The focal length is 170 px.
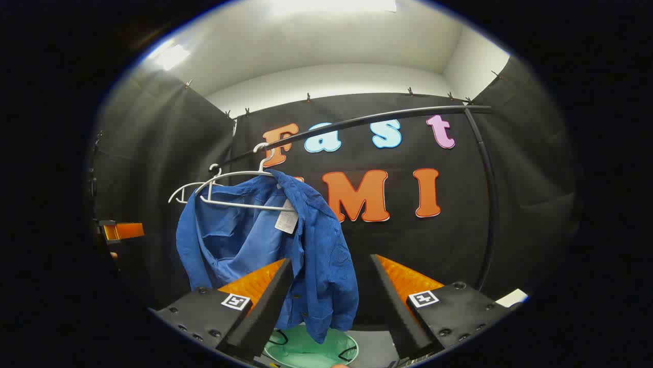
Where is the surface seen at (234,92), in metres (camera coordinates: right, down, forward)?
(-1.250, -1.428, 1.662)

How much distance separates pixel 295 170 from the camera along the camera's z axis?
1.008 m

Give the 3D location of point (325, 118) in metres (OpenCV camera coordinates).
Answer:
(-0.006, -0.522, 1.088)

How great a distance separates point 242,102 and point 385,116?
1.945 metres

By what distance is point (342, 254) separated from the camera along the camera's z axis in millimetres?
432

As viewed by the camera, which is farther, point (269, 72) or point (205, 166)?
point (269, 72)

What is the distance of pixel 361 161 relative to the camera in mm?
971

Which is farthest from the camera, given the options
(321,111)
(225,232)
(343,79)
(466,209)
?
(343,79)

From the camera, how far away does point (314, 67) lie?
1586 mm

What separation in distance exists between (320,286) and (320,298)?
0.070m

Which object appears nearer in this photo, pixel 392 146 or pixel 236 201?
pixel 236 201

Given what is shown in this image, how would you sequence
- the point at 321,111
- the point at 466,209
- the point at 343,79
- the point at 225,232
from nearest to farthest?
the point at 225,232, the point at 466,209, the point at 321,111, the point at 343,79

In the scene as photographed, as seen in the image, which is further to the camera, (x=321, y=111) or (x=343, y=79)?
(x=343, y=79)

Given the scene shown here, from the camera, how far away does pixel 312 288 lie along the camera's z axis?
0.385m

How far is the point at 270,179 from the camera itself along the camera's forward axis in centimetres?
45.8

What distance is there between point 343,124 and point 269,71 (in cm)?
213.6

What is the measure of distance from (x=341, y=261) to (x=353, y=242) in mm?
490

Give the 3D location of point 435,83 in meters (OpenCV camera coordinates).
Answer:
(1.342, -1.431, 1.330)

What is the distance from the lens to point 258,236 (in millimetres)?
391

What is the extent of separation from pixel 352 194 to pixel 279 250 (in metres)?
0.608

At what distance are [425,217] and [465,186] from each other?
41.6 cm

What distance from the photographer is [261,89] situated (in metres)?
1.582

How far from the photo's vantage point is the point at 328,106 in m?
1.118
